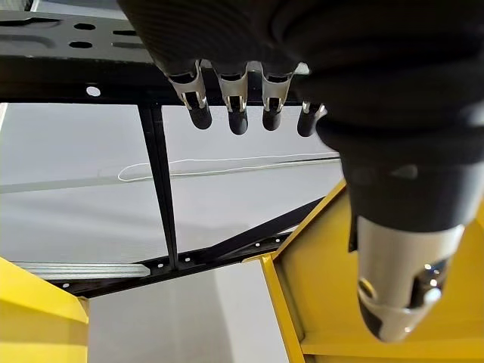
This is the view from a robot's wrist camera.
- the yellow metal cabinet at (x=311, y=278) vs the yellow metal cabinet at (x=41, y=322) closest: the yellow metal cabinet at (x=41, y=322)
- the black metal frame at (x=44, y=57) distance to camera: 128 millimeters
